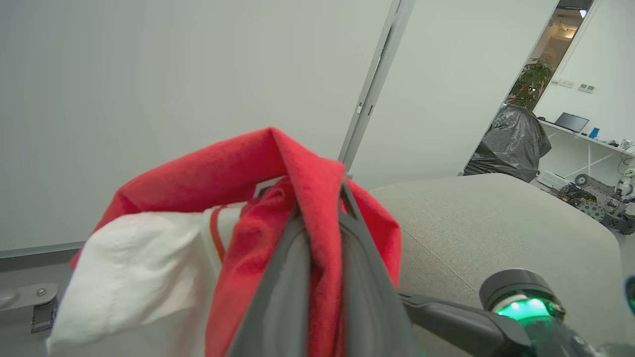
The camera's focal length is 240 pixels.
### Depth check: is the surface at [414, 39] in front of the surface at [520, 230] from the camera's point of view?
No

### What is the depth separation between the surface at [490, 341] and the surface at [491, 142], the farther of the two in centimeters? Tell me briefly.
Looks like 131.0 cm.

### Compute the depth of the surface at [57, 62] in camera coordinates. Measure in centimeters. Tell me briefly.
Around 37.1 cm.

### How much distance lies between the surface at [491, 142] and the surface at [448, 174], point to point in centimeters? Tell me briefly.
I'd say 32.1 cm.

